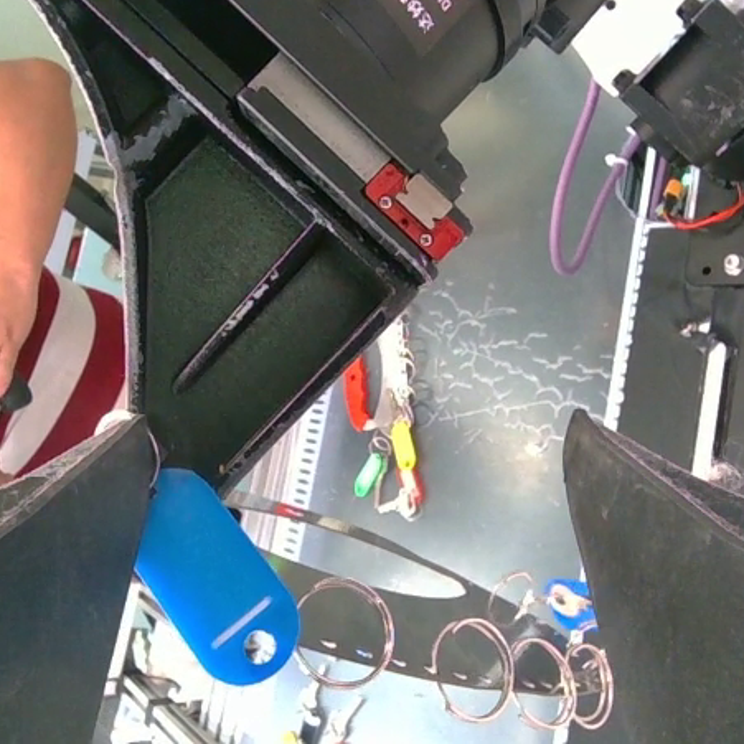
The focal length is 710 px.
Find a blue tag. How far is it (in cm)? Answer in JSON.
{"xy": [220, 591], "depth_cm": 13.7}
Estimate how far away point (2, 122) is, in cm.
83.1
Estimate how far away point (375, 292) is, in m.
0.145
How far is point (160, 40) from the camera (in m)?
0.136
